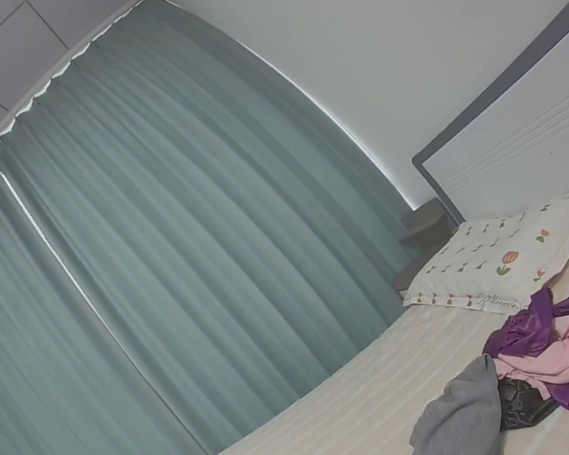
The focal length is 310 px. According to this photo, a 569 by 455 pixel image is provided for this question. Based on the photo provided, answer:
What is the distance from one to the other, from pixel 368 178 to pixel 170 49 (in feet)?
4.664

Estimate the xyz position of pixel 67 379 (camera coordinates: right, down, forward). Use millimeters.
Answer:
(-1239, 852, 1356)

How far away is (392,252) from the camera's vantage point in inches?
68.65

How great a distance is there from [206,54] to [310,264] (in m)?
1.402

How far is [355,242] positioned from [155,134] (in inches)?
49.31

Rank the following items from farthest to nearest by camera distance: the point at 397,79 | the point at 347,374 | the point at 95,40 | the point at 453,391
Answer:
the point at 95,40, the point at 397,79, the point at 347,374, the point at 453,391

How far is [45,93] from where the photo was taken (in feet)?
5.721

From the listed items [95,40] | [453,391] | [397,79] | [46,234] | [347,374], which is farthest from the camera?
[95,40]

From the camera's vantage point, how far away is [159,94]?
1782mm

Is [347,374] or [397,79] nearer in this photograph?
[347,374]

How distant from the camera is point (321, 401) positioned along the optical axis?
40.45 inches

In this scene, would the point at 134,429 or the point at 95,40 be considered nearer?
the point at 134,429

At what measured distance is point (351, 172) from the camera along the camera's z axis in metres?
1.800

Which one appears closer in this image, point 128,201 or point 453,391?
point 453,391

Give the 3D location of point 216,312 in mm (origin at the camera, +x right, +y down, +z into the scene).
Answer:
(-340, 432, 1547)

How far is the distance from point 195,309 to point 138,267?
15.51 inches

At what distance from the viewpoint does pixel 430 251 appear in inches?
63.78

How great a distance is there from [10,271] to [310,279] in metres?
1.837

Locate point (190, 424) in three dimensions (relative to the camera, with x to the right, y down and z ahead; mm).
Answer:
(-457, 1048, 1400)

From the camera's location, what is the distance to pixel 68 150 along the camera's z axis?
65.24 inches

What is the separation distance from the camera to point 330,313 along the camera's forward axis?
1.622m

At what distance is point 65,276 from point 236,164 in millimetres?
1173

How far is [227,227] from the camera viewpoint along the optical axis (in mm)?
1647
